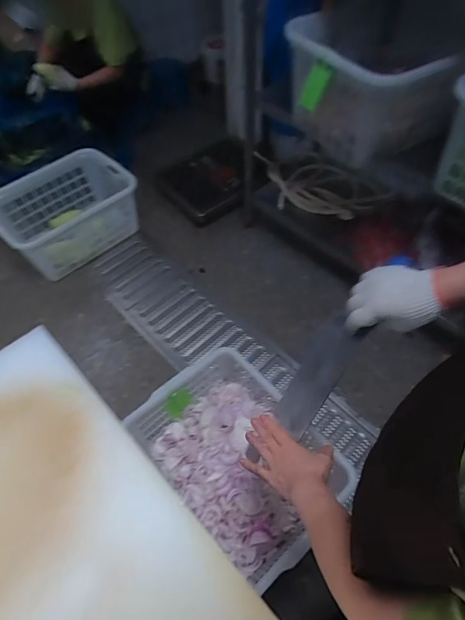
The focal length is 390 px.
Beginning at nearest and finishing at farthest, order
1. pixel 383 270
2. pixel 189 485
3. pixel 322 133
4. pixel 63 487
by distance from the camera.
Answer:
pixel 63 487
pixel 383 270
pixel 189 485
pixel 322 133

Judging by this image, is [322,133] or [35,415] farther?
[322,133]

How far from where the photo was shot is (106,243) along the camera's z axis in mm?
1676

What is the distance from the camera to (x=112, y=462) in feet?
1.628

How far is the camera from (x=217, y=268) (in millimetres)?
1691

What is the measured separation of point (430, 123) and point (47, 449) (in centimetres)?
119.3

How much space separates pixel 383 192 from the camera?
1.523m

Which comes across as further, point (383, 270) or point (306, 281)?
point (306, 281)

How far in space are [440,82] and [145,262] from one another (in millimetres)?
1218

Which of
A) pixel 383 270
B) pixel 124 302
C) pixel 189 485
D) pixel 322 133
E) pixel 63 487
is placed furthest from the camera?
pixel 124 302

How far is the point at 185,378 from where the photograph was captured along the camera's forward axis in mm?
937

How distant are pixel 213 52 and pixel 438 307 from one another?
2.295 metres

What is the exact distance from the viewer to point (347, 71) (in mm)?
922

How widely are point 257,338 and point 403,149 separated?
0.790 metres

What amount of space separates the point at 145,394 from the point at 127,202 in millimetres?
833

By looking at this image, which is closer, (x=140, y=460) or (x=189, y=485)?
(x=140, y=460)

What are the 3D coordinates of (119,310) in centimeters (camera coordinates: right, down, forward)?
(-45.7, 0.1, 157.6)

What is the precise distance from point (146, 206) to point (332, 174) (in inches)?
31.87

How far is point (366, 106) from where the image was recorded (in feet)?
3.219

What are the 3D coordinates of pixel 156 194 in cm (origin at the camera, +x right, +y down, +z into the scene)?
(-33.7, -50.9, 172.3)

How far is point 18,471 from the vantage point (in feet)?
1.588

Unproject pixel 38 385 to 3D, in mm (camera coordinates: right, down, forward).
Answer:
(-268, 104, 540)

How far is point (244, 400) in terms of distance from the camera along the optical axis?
38.71 inches
